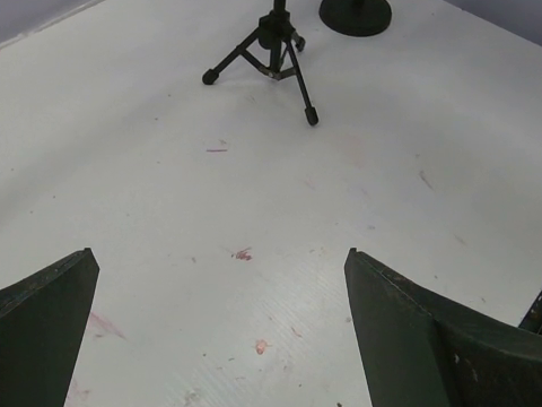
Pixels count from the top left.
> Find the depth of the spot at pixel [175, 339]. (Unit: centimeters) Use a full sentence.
From the viewpoint of this photo, the spot at pixel [175, 339] is 39.1 centimeters away.
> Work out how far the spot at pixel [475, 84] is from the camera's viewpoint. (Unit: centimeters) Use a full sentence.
The z-distance from the camera to the spot at pixel [475, 84] is 62.3 centimeters.
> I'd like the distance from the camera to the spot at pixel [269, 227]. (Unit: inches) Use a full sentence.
In this image, the depth of the spot at pixel [269, 227] is roughly 18.3 inches.
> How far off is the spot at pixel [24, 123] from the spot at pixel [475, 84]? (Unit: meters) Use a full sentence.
The straight-line distance between the spot at pixel [475, 84] and the spot at pixel [24, 123] is 0.594 meters.
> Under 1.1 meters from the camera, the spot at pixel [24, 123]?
yes
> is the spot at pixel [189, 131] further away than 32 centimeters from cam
yes
